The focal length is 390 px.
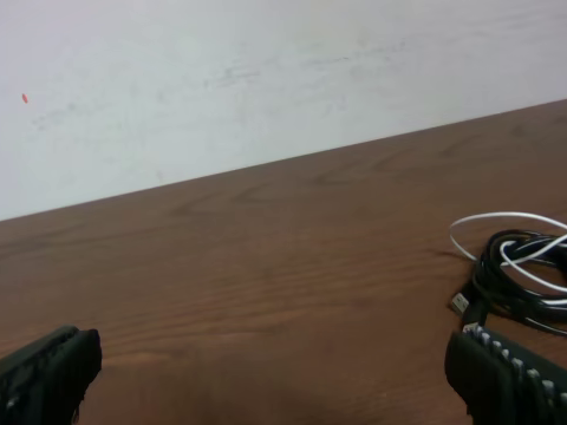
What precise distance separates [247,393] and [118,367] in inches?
4.43

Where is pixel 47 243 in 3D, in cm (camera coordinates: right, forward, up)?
(-30.5, 48.7, -4.0)

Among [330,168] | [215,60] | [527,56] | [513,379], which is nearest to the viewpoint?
[513,379]

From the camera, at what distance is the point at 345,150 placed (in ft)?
2.036

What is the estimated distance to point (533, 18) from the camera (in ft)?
2.010

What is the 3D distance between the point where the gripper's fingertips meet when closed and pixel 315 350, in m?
0.217

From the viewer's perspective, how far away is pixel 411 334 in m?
0.300

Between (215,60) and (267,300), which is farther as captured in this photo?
(215,60)

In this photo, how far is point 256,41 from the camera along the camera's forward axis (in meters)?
0.528

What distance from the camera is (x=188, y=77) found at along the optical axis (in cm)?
52.7

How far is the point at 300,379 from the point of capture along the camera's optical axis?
10.93 inches

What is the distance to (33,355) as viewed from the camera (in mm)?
76

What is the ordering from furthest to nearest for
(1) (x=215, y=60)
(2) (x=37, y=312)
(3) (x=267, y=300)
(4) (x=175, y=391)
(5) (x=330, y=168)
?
(5) (x=330, y=168) → (1) (x=215, y=60) → (2) (x=37, y=312) → (3) (x=267, y=300) → (4) (x=175, y=391)

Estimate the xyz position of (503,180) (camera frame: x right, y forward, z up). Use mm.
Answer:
(275, 483, 41)

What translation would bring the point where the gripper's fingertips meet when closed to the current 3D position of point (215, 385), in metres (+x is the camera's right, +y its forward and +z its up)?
(-0.047, 0.186, -0.094)

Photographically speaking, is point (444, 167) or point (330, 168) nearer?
point (444, 167)

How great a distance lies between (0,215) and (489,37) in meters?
0.797

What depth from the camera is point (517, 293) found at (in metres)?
0.296

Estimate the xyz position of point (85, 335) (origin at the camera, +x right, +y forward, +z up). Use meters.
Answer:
(-0.050, 0.096, -0.031)

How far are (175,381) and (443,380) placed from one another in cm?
19.4

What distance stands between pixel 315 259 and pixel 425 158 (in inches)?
10.65

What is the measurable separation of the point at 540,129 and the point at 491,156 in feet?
0.450

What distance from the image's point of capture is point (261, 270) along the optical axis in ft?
1.279

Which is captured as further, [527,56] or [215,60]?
[527,56]

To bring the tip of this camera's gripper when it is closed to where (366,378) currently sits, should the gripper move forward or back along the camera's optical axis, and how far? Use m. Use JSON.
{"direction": "forward", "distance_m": 0.176}

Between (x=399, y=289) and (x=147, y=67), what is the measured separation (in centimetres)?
42.3

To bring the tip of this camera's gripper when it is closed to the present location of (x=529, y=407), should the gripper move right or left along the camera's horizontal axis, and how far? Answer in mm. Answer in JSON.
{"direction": "right", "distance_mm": 50}
